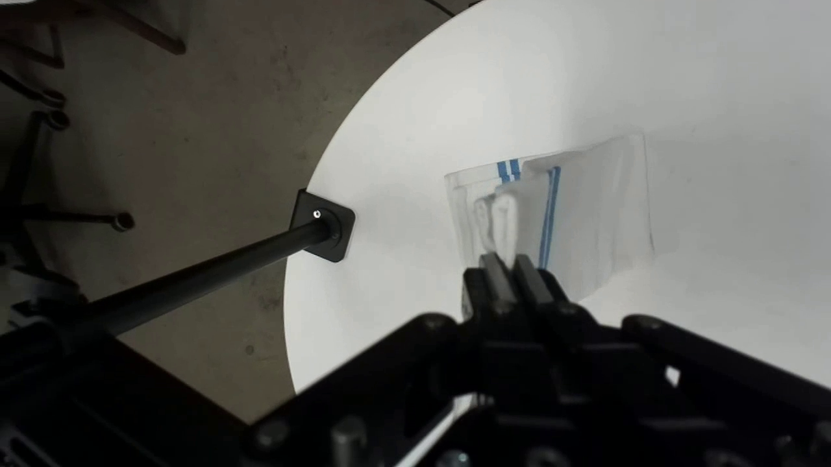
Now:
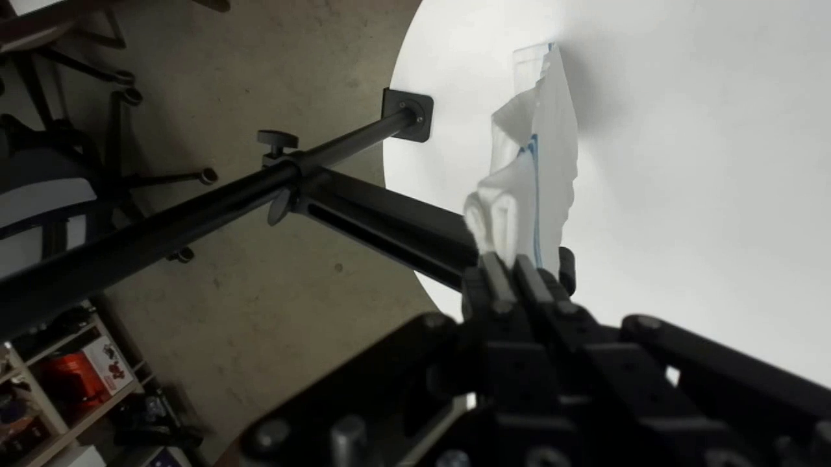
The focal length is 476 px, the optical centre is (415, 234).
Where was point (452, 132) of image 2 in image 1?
[372, 255]
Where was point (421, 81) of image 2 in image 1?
[343, 190]
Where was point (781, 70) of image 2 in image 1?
[761, 268]
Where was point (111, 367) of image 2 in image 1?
out of view
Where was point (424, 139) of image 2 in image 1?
[338, 258]
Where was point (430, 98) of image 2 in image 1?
[350, 212]
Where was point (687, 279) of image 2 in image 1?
out of view
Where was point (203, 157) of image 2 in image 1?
[122, 200]
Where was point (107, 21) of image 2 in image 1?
[49, 37]
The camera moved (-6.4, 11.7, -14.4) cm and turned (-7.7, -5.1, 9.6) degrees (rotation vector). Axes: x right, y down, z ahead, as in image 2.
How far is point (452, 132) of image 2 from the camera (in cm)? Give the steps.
Match in image 1: (372, 255)
Lens distortion: small
Corrected for the turn = (372, 255) rotated by (7.7, 5.1, -9.6) degrees = (413, 195)
Parallax in y = 195 - 132 = 63 px
Pixels from centre = 195 - 234 = -39 px
Depth = (focal length · move down - pixels from centre · move ahead) / parallax = (476 · 11.7 - (-39) · (-14.4)) / 63 = (5569.2 - 561.6) / 63 = 5007.6 / 63 = 79.5 cm
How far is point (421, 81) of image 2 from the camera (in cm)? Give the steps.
Match in image 1: (343, 190)
Lens distortion: small
Corrected for the turn = (343, 190) rotated by (7.7, 5.1, -9.6) degrees = (373, 135)
Parallax in y = 135 - 81 = 54 px
Pixels from centre = 135 - 234 = -99 px
Depth = (focal length · move down - pixels from centre · move ahead) / parallax = (476 · 11.7 - (-99) · (-14.4)) / 54 = (5569.2 - 1425.6) / 54 = 4143.6 / 54 = 76.7 cm
